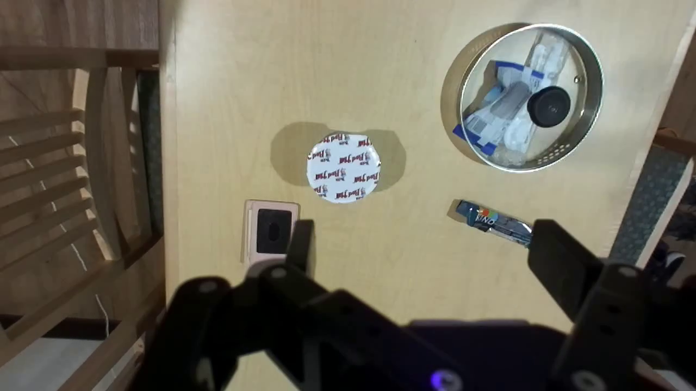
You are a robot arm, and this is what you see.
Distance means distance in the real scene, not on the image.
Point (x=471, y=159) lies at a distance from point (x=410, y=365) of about 57.4 cm.
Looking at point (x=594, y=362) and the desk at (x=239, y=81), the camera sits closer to point (x=594, y=362).
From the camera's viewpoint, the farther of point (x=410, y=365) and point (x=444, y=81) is point (x=444, y=81).
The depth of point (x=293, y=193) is 61.3 cm.
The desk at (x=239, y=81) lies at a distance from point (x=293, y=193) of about 18.0 cm.
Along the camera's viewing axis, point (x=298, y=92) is 56.7 cm out.
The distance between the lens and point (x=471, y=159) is 61.2 cm.
